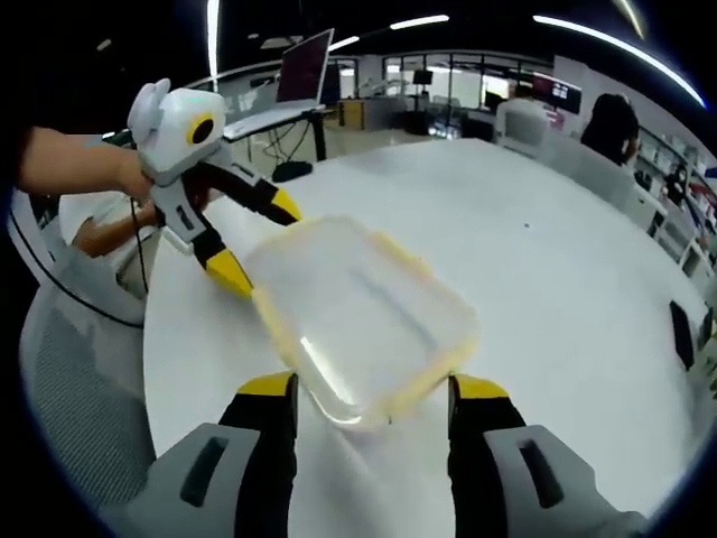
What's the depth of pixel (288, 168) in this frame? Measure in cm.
Approx. 49.1 centimeters.

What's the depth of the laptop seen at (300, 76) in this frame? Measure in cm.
Approx. 50.5 centimeters.

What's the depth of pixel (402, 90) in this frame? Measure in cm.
Approx. 409.6 centimeters.

